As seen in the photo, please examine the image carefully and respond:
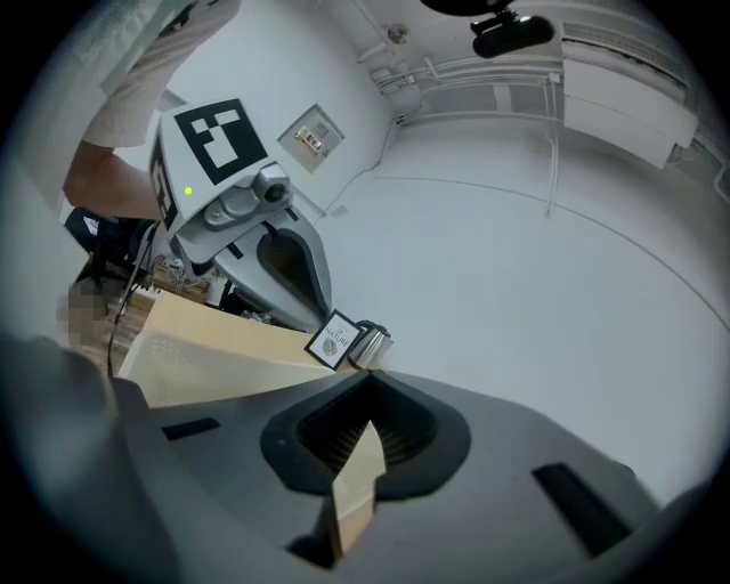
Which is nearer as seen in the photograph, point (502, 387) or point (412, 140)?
point (502, 387)

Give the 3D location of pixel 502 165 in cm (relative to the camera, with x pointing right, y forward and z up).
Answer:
(88.8, 81.6, 81.1)

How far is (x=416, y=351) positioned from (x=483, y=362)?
1.002 ft

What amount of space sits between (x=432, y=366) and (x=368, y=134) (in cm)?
203.6

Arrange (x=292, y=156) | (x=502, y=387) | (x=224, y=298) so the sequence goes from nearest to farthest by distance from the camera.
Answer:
(x=502, y=387) < (x=224, y=298) < (x=292, y=156)

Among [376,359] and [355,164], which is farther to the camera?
[355,164]

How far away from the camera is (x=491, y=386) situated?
0.568m

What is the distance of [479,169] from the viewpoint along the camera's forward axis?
909 mm

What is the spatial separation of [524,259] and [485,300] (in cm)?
28.3

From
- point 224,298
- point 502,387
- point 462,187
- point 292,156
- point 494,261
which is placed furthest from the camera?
point 292,156

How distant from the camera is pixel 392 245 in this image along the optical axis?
1.101 meters

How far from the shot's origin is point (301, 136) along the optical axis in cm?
108.7

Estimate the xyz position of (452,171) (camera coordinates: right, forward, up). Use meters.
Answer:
(0.610, 1.029, 0.845)

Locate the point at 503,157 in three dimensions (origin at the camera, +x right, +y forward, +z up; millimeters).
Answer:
(928, 819, 894)

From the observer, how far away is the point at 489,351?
2.036ft

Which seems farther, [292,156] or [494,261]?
[292,156]

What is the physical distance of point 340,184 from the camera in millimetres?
1509

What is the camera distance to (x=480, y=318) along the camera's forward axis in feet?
2.255

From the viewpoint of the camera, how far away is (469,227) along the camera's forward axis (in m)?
0.850

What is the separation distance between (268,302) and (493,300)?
85.3cm

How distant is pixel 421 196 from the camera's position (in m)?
1.113

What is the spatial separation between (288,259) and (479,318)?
0.806m

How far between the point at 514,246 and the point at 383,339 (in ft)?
2.538
